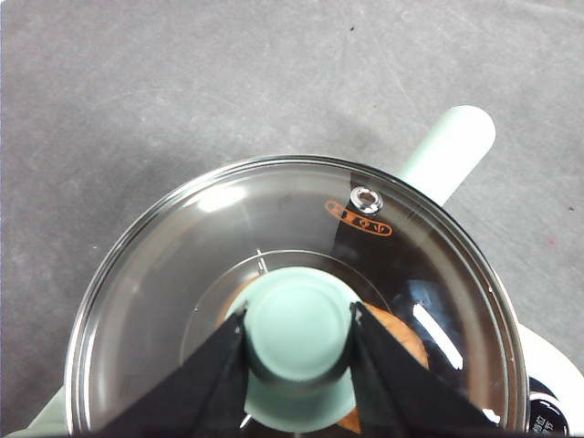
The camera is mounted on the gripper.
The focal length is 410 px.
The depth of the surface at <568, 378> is 24 cm.
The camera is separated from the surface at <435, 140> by 22 cm.
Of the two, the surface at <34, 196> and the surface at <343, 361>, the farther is the surface at <34, 196>.
